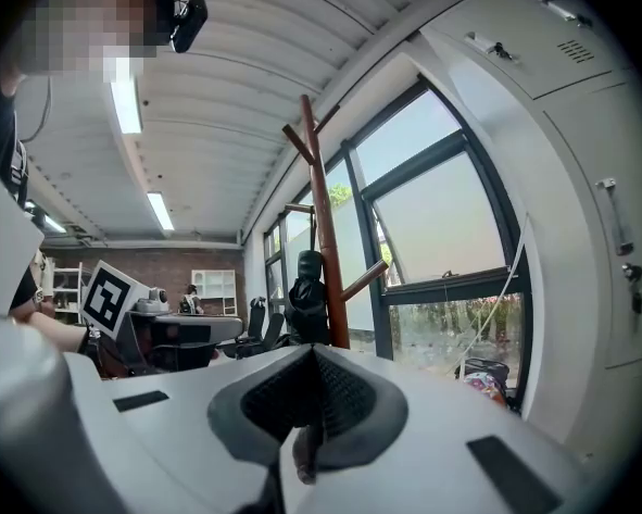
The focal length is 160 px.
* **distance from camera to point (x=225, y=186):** 2.198 m
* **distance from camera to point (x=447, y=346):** 0.833 m
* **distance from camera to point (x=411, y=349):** 1.025 m
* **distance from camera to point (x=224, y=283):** 3.363 m
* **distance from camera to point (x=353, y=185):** 1.345 m
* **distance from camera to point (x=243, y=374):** 0.062 m
